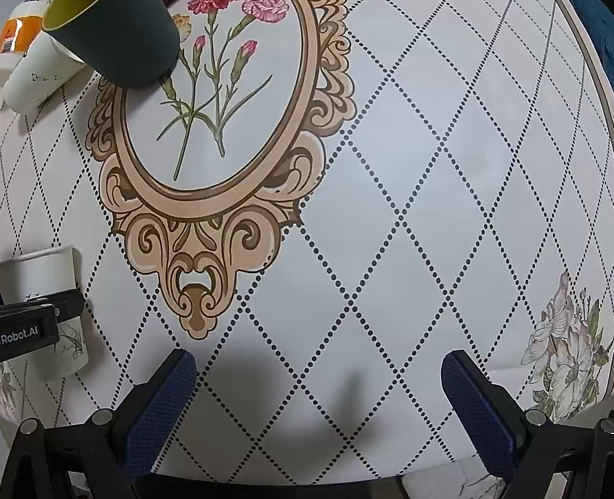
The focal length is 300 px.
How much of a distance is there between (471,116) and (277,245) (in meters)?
0.173

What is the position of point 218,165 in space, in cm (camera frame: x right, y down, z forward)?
(-5.9, -5.6, 19.1)

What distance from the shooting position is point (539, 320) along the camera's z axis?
0.188 metres

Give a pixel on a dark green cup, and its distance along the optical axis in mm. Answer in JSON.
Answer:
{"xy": [117, 44], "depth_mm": 128}

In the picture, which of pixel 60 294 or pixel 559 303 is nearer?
pixel 60 294

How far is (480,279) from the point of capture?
0.189 meters

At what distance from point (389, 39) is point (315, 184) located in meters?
0.137

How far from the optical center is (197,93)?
191 millimetres

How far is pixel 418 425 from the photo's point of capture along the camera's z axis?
188 mm

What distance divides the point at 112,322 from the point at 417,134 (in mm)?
260

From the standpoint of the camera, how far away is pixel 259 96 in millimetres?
191

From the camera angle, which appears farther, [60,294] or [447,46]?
[447,46]

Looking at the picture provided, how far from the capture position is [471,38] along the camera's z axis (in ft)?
0.624

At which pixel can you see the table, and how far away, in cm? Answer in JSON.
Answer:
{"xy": [419, 177], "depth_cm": 19.0}

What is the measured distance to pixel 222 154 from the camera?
19.1 cm

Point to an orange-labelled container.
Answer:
[13, 43]

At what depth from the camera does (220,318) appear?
19.0 cm

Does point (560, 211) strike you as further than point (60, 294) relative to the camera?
Yes

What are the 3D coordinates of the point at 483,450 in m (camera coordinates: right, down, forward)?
(0.054, 0.061, 0.066)

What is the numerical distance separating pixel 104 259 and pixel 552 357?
37.7cm
